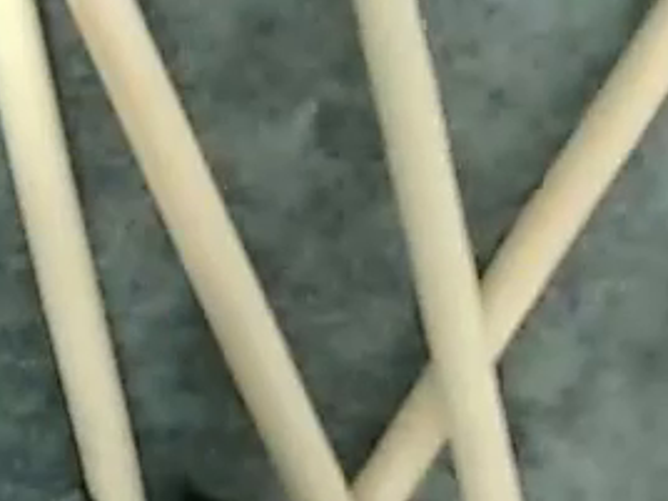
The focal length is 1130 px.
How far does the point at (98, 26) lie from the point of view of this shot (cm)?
11 centimeters.

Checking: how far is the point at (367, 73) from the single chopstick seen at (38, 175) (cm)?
4 centimeters.

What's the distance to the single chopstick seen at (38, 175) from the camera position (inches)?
5 inches.

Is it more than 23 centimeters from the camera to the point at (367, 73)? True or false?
False.

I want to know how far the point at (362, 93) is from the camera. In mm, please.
125 millimeters.

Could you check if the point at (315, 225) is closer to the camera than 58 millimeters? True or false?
False.

